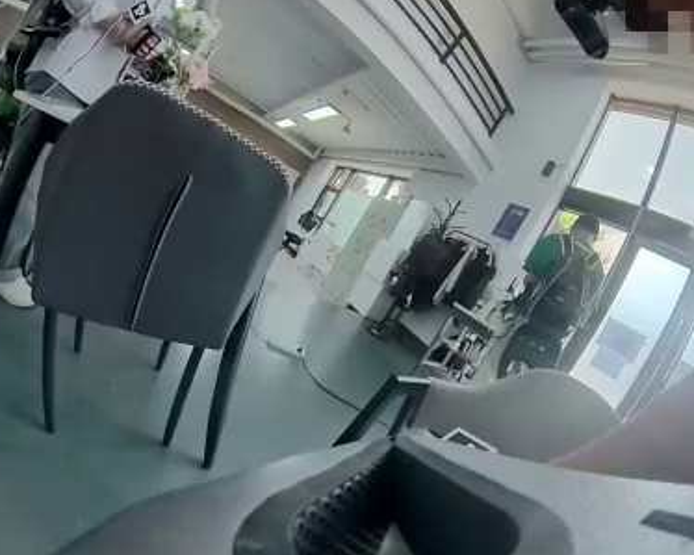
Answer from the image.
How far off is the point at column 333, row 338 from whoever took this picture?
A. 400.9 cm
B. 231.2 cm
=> B.
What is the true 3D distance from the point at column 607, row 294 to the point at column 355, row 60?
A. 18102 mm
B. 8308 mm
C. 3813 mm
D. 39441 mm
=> C.
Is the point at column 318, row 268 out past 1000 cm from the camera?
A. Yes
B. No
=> B.
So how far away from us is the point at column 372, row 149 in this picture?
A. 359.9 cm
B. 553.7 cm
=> B.
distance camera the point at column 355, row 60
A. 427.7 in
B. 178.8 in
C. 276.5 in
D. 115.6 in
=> D.
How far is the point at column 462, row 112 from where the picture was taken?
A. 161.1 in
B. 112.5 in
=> B.
